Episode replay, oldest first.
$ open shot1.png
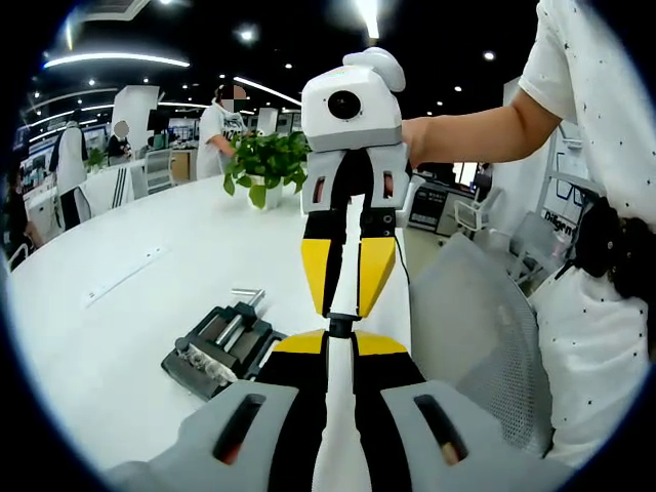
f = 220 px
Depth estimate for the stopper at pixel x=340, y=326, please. 12.1 cm
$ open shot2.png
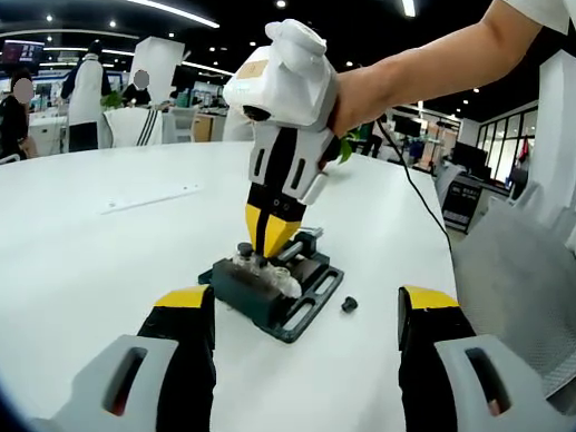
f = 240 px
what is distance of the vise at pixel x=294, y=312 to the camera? 25.2 cm
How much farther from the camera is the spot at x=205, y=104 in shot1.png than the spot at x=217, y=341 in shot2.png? 430.0 cm
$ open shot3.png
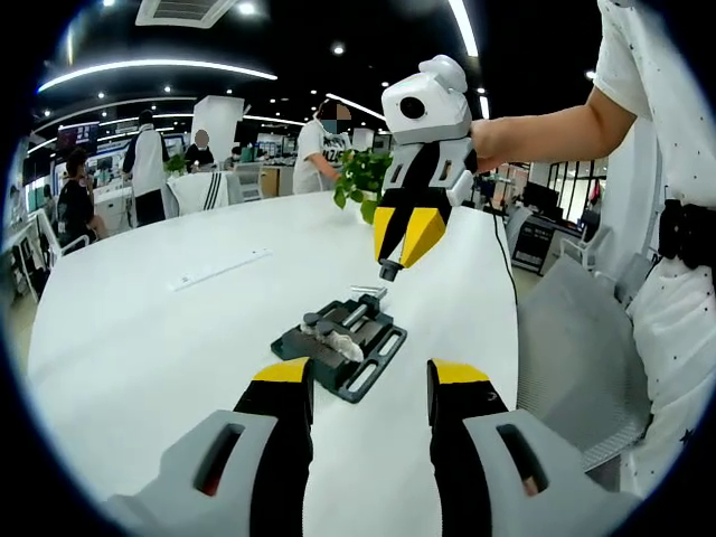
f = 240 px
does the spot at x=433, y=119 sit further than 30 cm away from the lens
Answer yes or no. no
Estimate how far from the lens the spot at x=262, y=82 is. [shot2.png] 14.9 cm
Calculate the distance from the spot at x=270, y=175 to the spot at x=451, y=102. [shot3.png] 523.7 cm
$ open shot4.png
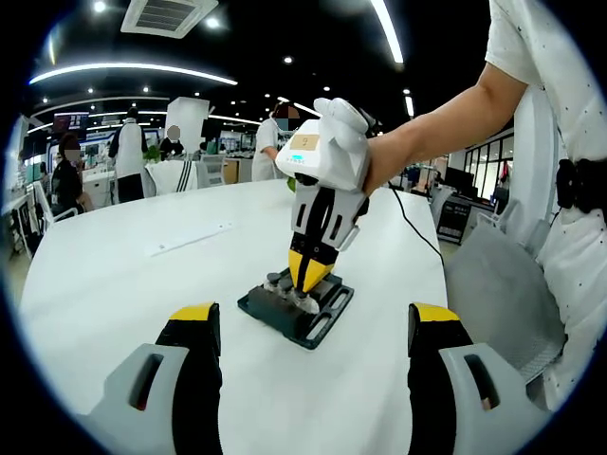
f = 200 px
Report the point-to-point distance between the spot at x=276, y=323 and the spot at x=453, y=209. 326.5 cm
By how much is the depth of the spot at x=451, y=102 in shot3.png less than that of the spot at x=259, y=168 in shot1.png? 53.7 cm
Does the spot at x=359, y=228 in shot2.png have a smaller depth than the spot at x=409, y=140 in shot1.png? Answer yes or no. no
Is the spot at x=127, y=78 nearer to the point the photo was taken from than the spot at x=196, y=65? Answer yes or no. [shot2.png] yes
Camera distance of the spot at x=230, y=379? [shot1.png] 18.2 cm
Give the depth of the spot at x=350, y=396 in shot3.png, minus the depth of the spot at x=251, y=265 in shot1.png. -22.3 cm
